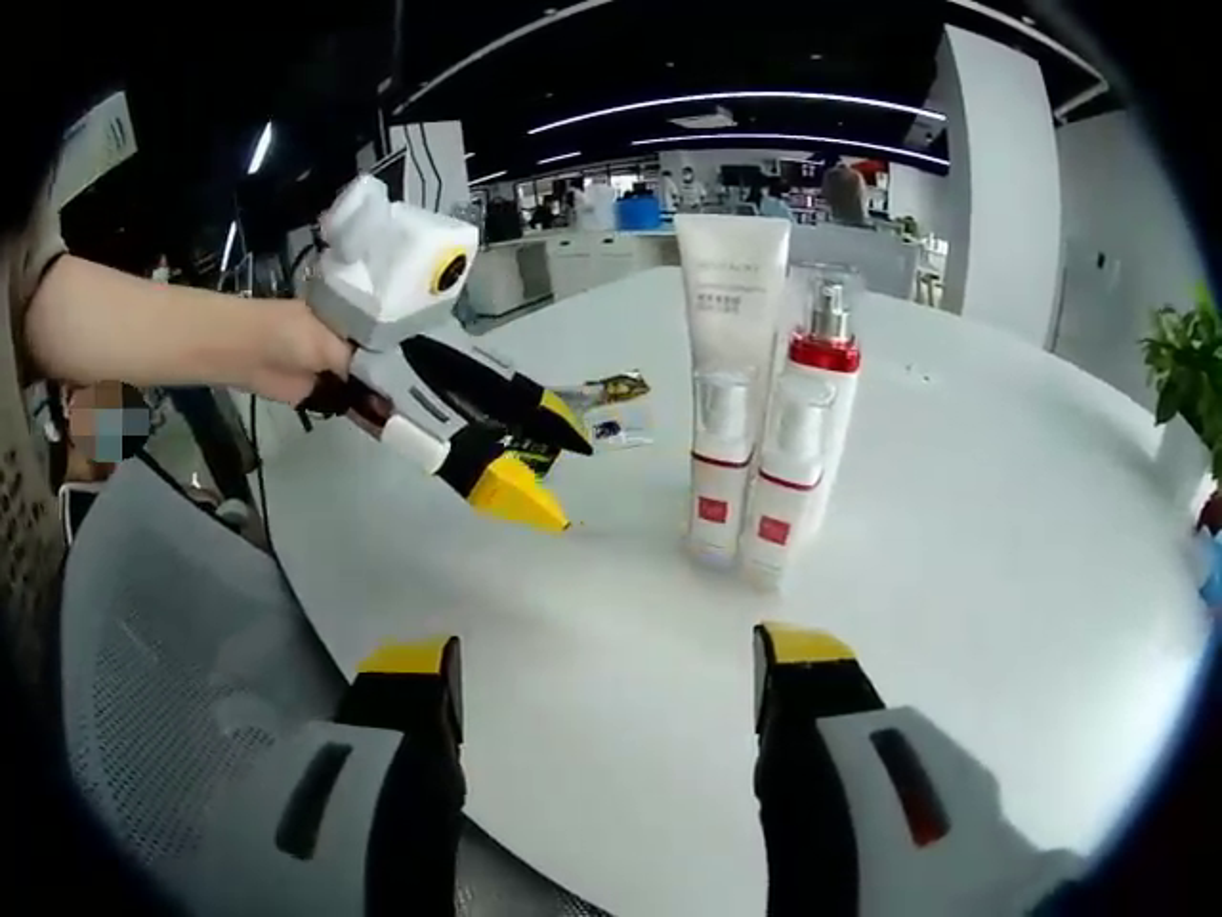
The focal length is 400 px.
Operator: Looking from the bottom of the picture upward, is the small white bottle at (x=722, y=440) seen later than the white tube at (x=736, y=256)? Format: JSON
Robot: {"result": "no"}
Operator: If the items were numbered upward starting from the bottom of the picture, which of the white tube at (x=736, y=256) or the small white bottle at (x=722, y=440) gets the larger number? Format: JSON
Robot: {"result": "the white tube"}
